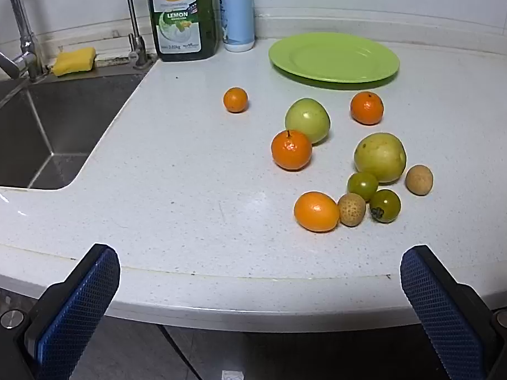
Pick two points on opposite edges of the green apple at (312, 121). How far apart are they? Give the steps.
Physical span ≈ 4.9 cm
Endpoints: (289, 108), (329, 130)
Span in pixels = √((329 − 289)² + (130 − 108)²) = 46 px
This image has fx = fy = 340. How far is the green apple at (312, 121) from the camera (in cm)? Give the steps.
Distance = focal length × physical span ÷ span in pixels = 340 × 4.9 ÷ 46 = 36.2 cm
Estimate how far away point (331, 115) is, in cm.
43.4
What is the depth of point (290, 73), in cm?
53.7
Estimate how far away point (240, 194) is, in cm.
32.6
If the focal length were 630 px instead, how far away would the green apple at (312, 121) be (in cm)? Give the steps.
Distance = focal length × physical span ÷ span in pixels = 630 × 4.9 ÷ 46 = 67.1 cm
